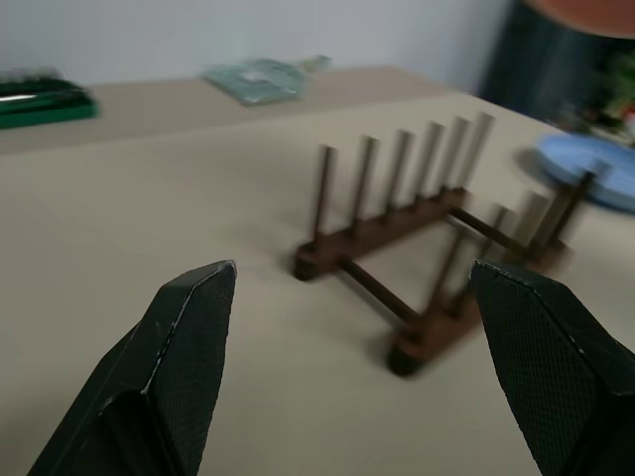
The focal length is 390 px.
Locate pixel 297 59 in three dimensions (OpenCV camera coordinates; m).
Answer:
(-0.043, -0.351, 0.759)

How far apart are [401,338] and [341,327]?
0.040 metres

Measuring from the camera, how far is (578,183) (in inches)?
10.46

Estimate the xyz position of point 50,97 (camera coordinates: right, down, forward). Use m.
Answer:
(-0.299, -0.157, 0.430)

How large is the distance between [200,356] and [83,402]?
0.023m

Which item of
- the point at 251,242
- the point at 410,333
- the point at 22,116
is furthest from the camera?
the point at 22,116

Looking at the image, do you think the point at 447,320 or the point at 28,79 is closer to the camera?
the point at 447,320

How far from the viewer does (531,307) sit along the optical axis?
7.7 centimetres

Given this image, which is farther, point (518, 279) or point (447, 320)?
point (447, 320)

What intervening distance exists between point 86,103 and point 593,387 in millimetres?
537

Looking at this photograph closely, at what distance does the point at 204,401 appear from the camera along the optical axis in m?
0.078

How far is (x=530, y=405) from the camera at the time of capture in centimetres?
7.7

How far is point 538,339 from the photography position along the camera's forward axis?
7.4cm

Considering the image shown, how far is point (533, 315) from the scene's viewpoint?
2.99 inches

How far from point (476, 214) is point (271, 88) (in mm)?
378

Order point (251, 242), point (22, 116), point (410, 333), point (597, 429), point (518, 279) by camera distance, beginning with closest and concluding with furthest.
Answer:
1. point (597, 429)
2. point (518, 279)
3. point (410, 333)
4. point (251, 242)
5. point (22, 116)

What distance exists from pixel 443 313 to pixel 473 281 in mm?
145

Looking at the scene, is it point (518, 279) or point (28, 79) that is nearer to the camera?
point (518, 279)

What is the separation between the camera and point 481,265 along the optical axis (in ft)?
0.317

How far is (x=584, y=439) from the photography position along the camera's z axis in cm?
6.2

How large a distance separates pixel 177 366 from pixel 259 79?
2.057 feet

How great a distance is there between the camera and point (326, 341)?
0.232 meters

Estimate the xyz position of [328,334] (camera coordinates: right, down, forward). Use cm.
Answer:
(0.6, 5.8, 23.6)
